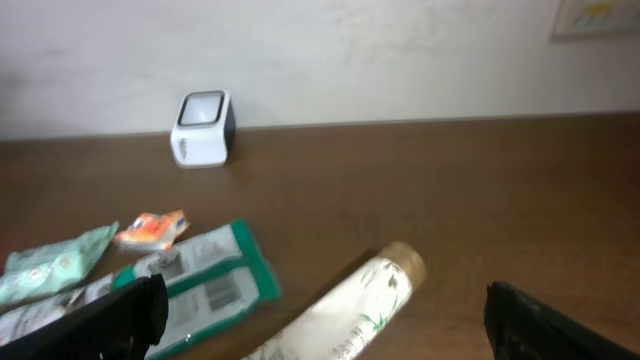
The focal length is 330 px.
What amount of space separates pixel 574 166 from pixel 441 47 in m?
0.272

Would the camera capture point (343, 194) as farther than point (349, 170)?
No

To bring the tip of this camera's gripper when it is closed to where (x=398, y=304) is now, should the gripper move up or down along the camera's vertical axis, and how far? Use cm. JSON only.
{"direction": "down", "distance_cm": 7.1}

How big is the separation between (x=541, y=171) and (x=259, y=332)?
0.435 metres

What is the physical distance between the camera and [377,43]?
1.797 feet

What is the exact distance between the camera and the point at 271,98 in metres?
0.622

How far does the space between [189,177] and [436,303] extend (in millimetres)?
408

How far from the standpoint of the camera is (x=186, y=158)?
0.543m

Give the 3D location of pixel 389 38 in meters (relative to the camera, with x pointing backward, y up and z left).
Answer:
(-0.542, 0.235, -0.121)

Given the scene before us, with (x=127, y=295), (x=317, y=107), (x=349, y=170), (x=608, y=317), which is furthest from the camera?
(x=317, y=107)

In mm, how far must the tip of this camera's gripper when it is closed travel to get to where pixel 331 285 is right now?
250

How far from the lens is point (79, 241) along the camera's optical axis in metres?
0.360

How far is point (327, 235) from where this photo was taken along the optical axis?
392 mm

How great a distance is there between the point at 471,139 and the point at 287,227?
1.163ft

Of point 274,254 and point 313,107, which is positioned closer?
point 274,254

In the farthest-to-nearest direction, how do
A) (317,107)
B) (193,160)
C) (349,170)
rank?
(317,107), (193,160), (349,170)

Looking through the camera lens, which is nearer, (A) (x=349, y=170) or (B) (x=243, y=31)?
(A) (x=349, y=170)

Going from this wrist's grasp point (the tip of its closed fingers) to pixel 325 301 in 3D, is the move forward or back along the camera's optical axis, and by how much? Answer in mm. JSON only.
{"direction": "forward", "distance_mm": 187}

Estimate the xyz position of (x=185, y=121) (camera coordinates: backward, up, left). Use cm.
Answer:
(-54.2, 9.6, 22.0)

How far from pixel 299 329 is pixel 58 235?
0.385 m

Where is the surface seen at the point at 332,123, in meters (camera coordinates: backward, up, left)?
(-0.642, 0.109, -0.030)

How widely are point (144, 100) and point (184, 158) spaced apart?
202mm

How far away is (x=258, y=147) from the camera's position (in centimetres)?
59.0

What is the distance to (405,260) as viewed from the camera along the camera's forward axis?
297mm

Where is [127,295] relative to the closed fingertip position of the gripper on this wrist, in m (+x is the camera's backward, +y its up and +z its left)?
(0.014, 0.005, 0.048)

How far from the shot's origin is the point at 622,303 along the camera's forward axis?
291 mm

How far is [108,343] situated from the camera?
0.244 feet
